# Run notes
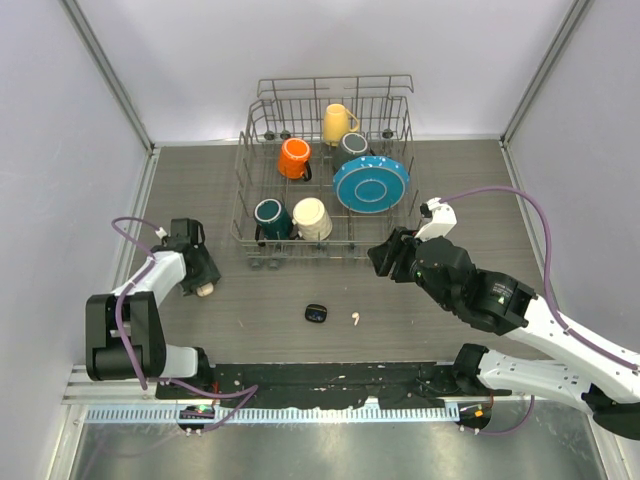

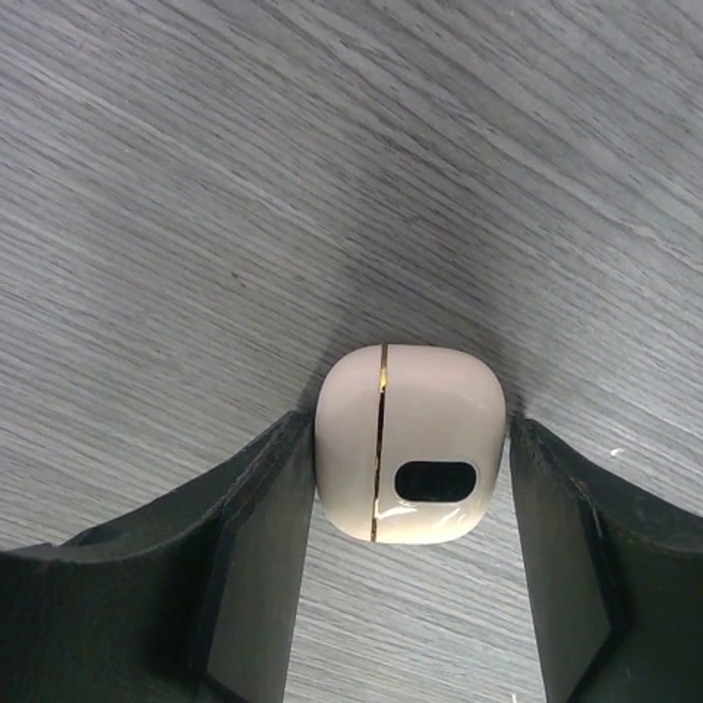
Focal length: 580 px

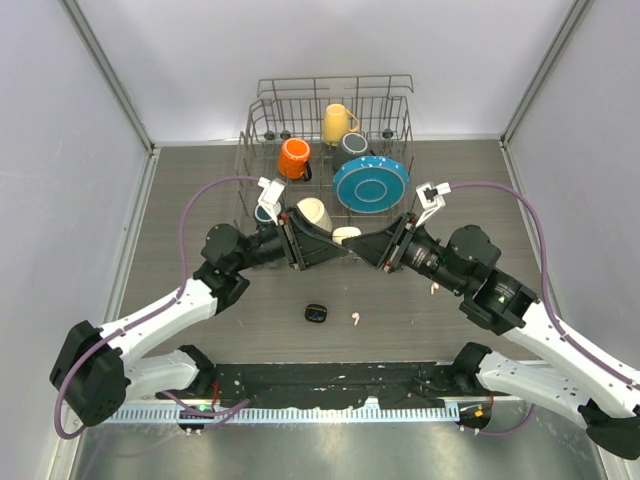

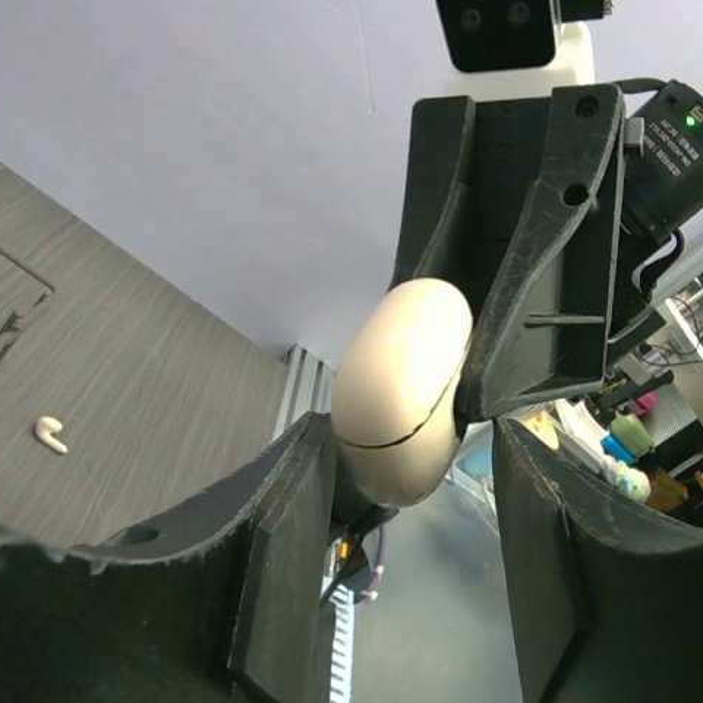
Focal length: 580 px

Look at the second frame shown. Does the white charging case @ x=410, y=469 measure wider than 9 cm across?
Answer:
No.
